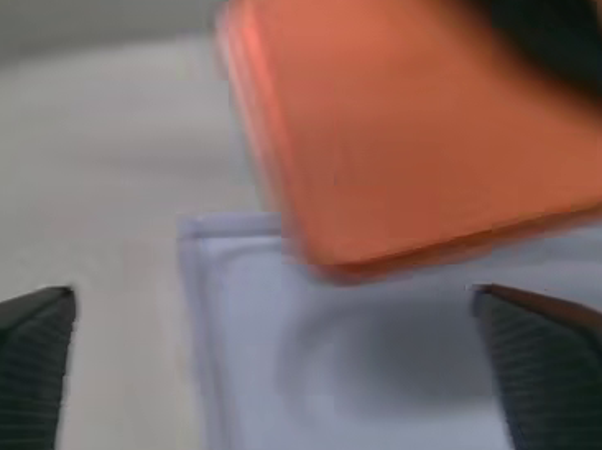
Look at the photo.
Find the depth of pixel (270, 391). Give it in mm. About 169 millimeters.
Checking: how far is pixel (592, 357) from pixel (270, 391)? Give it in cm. About 10.6 centimeters.
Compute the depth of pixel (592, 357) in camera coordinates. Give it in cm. About 7.6 centimeters.
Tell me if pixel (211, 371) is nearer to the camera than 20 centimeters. Yep.
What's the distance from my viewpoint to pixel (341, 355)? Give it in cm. About 17.8 centimeters.
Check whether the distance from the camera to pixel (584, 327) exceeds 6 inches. Nope.
